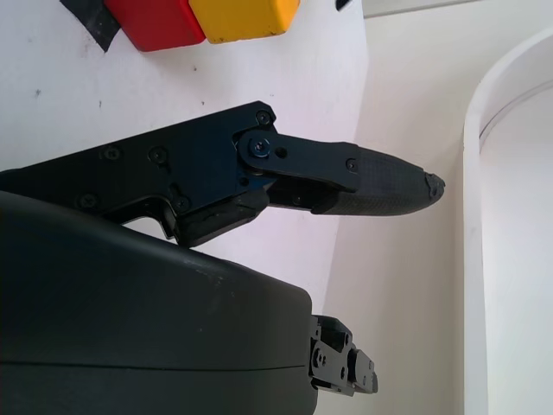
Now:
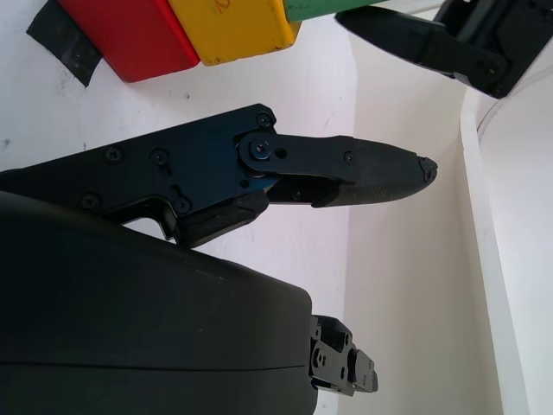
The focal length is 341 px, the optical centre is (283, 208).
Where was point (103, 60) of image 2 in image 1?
[121, 30]
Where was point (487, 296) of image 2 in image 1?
[465, 291]
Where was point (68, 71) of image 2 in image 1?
[91, 37]
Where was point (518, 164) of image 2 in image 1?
[517, 170]
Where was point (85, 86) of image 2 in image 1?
[105, 51]
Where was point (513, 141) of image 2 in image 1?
[515, 146]
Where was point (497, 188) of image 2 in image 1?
[492, 190]
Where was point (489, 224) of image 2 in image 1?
[477, 223]
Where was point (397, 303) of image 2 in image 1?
[382, 291]
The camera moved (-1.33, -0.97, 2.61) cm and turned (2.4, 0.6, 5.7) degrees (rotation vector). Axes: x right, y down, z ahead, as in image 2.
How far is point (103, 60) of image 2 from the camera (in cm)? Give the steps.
Same point in image 1: (121, 30)
Lens distortion: small
Corrected for the turn = (121, 30) rotated by (-2.4, -0.6, -5.7) degrees = (104, 64)
Shift in y = 64 - 60 = 4 px, too small to triangulate
Depth by eye ~ 16.6 cm
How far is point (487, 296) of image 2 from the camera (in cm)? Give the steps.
Same point in image 1: (465, 291)
Lens distortion: small
Corrected for the turn = (465, 291) rotated by (-2.4, -0.6, -5.7) degrees = (470, 287)
Shift in x = 470 - 487 = -17 px
Pixels from centre = 470 - 283 = 187 px
Depth = (focal length * move right - pixels from centre * move ahead) / shift = (341 * (-1.33) - 187 * 2.61) / (-17) = (-453.53 - 488.07) / (-17) = -941.6 / (-17) = 55.4 cm
